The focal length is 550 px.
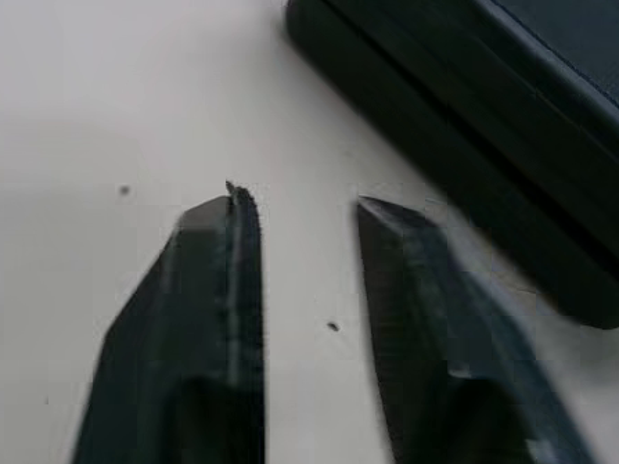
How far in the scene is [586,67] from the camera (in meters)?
0.18

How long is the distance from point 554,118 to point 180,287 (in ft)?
0.51

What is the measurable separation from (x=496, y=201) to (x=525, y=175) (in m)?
0.02

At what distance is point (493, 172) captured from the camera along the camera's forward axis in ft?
0.67

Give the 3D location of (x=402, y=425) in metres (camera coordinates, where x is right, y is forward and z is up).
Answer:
(0.012, 0.070, -0.025)

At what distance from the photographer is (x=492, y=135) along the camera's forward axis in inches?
7.77

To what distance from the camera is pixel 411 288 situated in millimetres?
69

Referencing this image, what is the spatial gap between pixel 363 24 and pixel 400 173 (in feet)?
0.19

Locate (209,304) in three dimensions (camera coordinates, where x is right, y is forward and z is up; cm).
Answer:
(-1.2, 6.2, -0.8)

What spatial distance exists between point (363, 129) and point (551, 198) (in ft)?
0.25

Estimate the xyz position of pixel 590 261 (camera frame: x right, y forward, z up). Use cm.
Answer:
(9.7, 19.4, -1.0)

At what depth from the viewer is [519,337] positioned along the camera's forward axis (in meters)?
0.07

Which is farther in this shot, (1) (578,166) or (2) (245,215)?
(1) (578,166)

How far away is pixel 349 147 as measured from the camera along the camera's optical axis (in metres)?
0.22

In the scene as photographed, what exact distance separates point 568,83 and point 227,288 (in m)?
0.15

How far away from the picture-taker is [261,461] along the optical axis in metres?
0.06

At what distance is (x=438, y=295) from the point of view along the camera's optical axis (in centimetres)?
6.6

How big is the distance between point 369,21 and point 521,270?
0.11m

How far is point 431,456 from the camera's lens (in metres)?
0.07

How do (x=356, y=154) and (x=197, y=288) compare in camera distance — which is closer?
(x=197, y=288)

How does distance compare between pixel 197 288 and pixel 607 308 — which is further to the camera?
pixel 607 308
